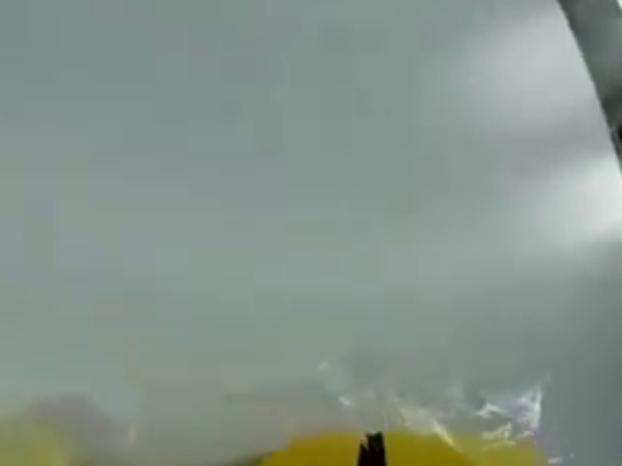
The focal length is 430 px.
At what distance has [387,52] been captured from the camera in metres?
0.211

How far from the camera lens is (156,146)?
0.122m

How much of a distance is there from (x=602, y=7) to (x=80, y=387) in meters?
1.415

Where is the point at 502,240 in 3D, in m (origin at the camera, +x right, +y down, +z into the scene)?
(0.112, 0.005, 0.238)

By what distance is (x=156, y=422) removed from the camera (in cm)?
10.3

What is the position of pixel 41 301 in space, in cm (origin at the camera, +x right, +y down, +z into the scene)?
(-6.8, 1.7, 9.3)

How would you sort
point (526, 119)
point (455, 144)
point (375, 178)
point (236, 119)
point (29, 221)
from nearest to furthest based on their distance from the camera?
point (29, 221) < point (236, 119) < point (375, 178) < point (455, 144) < point (526, 119)

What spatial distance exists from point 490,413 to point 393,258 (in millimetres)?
97

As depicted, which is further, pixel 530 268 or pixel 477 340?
pixel 530 268

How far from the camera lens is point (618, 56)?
3.282 feet

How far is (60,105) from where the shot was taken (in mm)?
105

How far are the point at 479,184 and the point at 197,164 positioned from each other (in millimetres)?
170

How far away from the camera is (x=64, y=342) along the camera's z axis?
0.094 m

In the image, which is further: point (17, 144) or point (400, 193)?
point (400, 193)

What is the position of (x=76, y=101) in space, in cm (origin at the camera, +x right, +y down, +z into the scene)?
(-6.9, -3.7, 10.8)

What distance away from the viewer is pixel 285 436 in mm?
125

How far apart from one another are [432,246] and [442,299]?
0.082ft

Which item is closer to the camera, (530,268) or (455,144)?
(455,144)

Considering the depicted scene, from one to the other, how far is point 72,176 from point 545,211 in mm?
308

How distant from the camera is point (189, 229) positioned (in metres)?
0.123

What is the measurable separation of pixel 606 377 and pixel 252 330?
0.364 meters

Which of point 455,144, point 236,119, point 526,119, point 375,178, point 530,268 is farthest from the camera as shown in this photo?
point 526,119

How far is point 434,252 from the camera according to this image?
0.632ft
